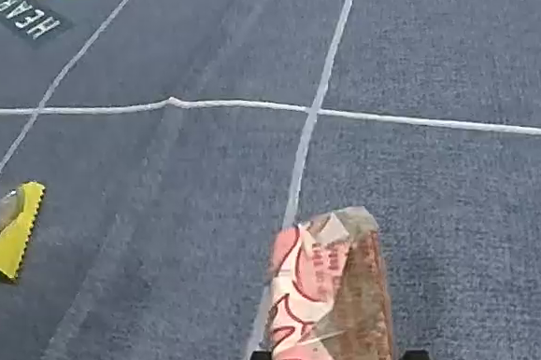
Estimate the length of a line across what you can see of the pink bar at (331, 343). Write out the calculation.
Physical size ≈ 2.3 cm
Edge pixels: (271, 352), (392, 336)
Size in pixels = sqrt((392 - 271)^2 + (352 - 336)^2) = 122 px
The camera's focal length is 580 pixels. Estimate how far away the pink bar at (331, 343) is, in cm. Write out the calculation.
Depth = focal length * physical size / size in pixels = 580 * 2.3 / 122 = 10.9 cm
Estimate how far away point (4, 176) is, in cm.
19.4
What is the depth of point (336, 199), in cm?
16.7
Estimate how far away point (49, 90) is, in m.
0.23
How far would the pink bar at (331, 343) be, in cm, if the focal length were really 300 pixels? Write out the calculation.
Depth = focal length * physical size / size in pixels = 300 * 2.3 / 122 = 5.7 cm
